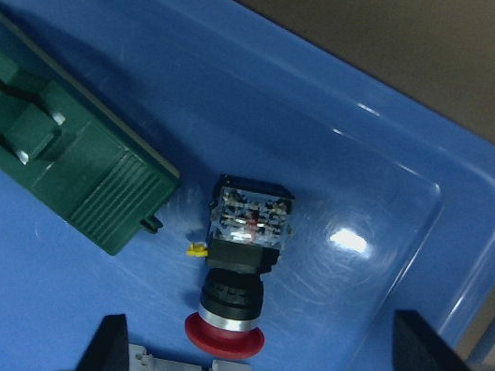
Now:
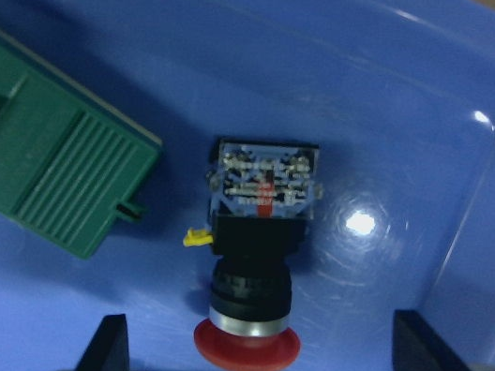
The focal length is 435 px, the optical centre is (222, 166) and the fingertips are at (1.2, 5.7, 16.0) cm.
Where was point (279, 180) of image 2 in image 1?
[262, 218]
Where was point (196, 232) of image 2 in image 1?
[196, 246]
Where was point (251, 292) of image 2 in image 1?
[231, 297]
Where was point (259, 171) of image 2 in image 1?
[248, 210]
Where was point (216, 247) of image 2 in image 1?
[209, 260]
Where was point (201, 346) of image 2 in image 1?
[189, 332]
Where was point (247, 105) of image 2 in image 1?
[248, 154]
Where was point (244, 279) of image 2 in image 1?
[227, 287]
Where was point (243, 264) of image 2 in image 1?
[228, 275]
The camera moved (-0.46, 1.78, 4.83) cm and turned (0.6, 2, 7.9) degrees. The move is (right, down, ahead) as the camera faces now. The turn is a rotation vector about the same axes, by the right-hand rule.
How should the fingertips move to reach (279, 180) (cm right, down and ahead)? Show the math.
In image 1: (262, 218)
Lens distortion: small
With the camera's turn undone = (262, 218) rotated by (-0.6, -2, -7.9) degrees = (254, 218)
Disparity in y = 218 - 180 = 38 px
Pixels from centre = 218 - 166 = 52 px
Depth = (focal length · move down - pixels from centre · move ahead) / disparity = (435 · 1.78 - 52 · 4.83) / 38 = (774.3 - 251.16) / 38 = 523.14 / 38 = 13.8 cm
Right of the camera = (x - centre x) · depth / focal length = (279 - 222) · 13.8 / 435 = 1.8 cm
Down from the camera = (y - centre y) · depth / focal length = (180 - 166) · 13.8 / 435 = 0.4 cm
Offset = (right, down, depth) - fingertips = (1.8, 0.4, 13.8) - (1.2, 5.7, 16.0) = (0.6, -5.3, -2.2) cm
Between the fingers? no
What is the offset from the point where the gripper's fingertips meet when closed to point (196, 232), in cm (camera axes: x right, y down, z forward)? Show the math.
In image 1: (196, 246)
Lens distortion: small
With the camera's turn undone = (196, 246) rotated by (-0.6, -2, -7.9) degrees = (192, 255)
Disparity in y = 255 - 232 = 23 px
Pixels from centre = 255 - 166 = 89 px
Depth = (focal length · move down - pixels from centre · move ahead) / disparity = (435 · 1.78 - 89 · 4.83) / 23 = (774.3 - 429.87) / 23 = 344.43 / 23 = 15.0 cm
Right of the camera = (x - centre x) · depth / focal length = (196 - 222) · 15.0 / 435 = -0.9 cm
Down from the camera = (y - centre y) · depth / focal length = (232 - 166) · 15.0 / 435 = 2.3 cm
Offset = (right, down, depth) - fingertips = (-0.9, 2.3, 15.0) - (1.2, 5.7, 16.0) = (-2.1, -3.4, -1.0) cm
Between the fingers? no
